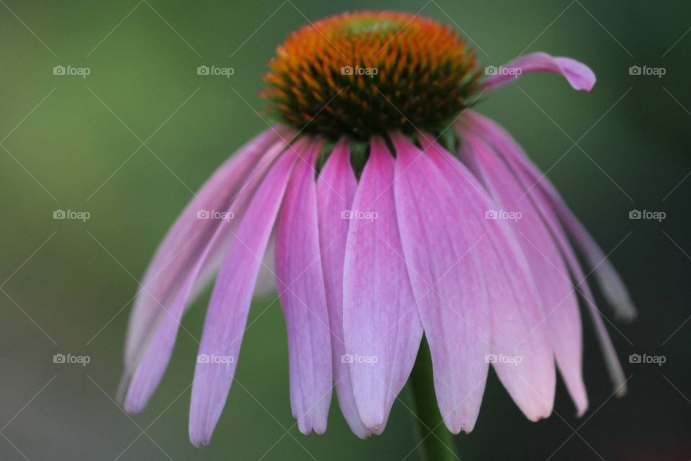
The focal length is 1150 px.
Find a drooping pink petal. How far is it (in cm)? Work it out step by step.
Pixel: (235, 302)
Endpoints: (193, 442), (299, 140)
Size in the image = sqrt((299 - 193)^2 + (442 - 140)^2) = 320 px
True size ≈ 4.5 cm
Depth = focal length * true size / size in the image = 1150 * 4.5 / 320 = 16.2 cm
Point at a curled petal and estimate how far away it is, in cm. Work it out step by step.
Pixel: (543, 65)
Endpoints: (484, 81), (594, 73)
Size in the image = sqrt((594 - 484)^2 + (81 - 73)^2) = 110 px
True size ≈ 1.6 cm
Depth = focal length * true size / size in the image = 1150 * 1.6 / 110 = 16.7 cm
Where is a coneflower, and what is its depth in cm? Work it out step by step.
Pixel: (382, 238)
Endpoints: (141, 289), (562, 202)
Size in the image = sqrt((562 - 141)^2 + (289 - 202)^2) = 430 px
True size ≈ 6.2 cm
Depth = focal length * true size / size in the image = 1150 * 6.2 / 430 = 16.6 cm
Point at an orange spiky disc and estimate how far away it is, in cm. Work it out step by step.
Pixel: (370, 74)
Endpoints: (266, 81), (476, 68)
Size in the image = sqrt((476 - 266)^2 + (81 - 68)^2) = 210 px
True size ≈ 3.3 cm
Depth = focal length * true size / size in the image = 1150 * 3.3 / 210 = 18.1 cm
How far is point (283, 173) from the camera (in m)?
0.175
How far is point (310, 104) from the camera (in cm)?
18.5
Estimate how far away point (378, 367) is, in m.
0.149
